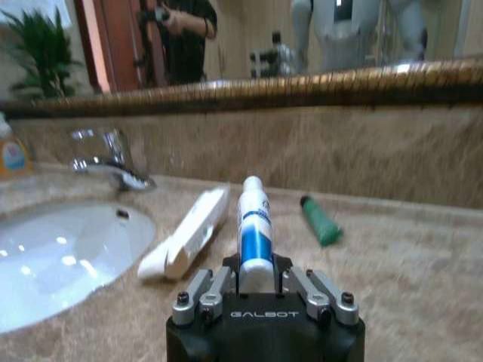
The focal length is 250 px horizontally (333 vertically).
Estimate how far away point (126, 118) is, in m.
0.678
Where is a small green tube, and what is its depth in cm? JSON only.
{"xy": [327, 231], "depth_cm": 36.4}
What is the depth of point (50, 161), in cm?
88.1
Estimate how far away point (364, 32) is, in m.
1.106
